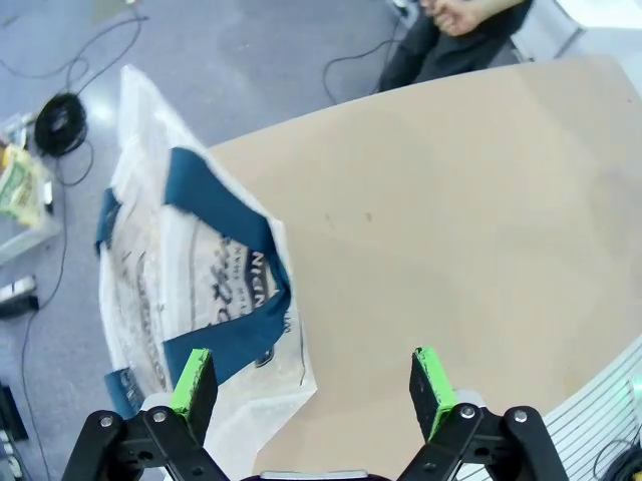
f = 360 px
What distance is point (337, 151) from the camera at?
510 mm

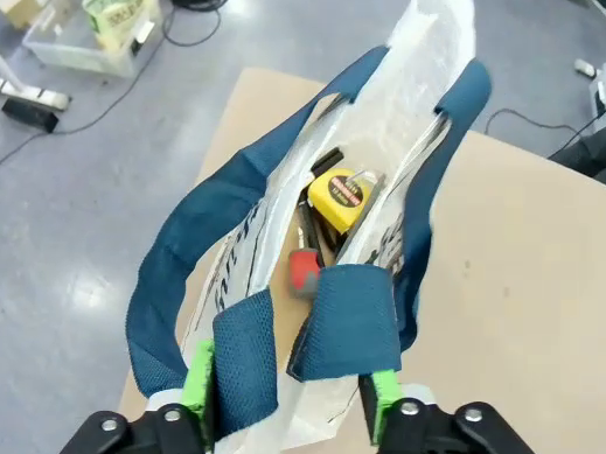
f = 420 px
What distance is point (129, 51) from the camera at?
1429 mm

